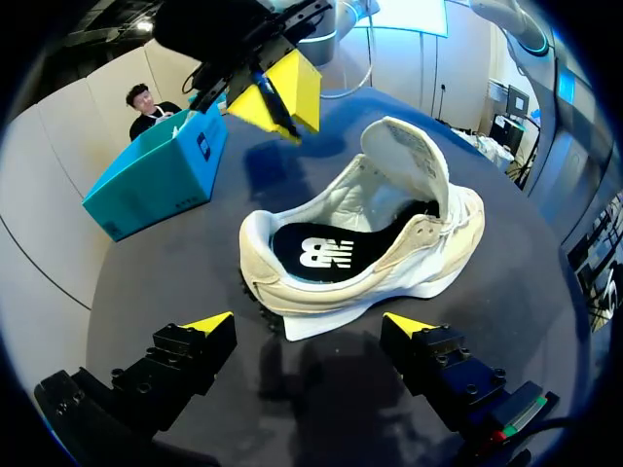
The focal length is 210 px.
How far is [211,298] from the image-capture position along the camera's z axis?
22.6 centimetres

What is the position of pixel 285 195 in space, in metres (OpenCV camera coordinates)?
(-0.038, -0.069, 0.320)

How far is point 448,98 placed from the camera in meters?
1.558

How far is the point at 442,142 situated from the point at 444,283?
39.3cm

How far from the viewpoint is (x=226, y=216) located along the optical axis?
31.1 centimetres

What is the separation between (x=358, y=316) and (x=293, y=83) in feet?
0.650

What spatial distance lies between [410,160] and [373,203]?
0.067 m

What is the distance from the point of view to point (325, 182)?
1.068 feet

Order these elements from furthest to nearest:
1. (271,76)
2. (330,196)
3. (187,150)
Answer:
(187,150) → (330,196) → (271,76)

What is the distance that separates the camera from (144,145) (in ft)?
1.541

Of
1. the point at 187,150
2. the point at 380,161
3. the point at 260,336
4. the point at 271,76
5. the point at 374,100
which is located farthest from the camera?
the point at 374,100

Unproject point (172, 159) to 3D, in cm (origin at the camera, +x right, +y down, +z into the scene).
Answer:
(-21.9, -12.8, 25.9)

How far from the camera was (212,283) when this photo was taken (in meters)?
0.239

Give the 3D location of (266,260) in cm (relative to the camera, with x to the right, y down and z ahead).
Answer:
(-2.5, 1.3, 12.0)

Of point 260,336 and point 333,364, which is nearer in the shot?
point 333,364

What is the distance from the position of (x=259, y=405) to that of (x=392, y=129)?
25.5 centimetres

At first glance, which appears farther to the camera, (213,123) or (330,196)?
(213,123)

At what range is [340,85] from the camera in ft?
5.256

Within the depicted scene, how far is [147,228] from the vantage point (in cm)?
33.7

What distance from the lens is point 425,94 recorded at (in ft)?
5.228

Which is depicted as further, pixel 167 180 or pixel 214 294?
pixel 167 180

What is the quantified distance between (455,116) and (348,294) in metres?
2.833

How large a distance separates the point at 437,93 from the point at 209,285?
2656 millimetres
